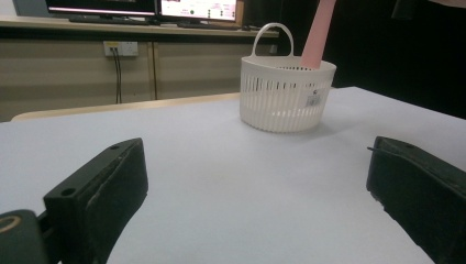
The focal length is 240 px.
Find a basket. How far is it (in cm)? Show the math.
Position in the image: (286, 94)
Opposite edges: (240, 67), (327, 94)
Apparent size = √((327 - 240)² + (94 - 67)²) = 91 px
Real size ≈ 14.2 cm
Depth = focal length × real size / apparent size = 240 × 14.2 / 91 = 37.5 cm
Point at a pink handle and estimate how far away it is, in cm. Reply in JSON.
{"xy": [320, 30], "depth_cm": 33.3}
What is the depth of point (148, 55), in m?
1.373
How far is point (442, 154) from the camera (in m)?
0.351
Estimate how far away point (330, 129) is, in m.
0.405
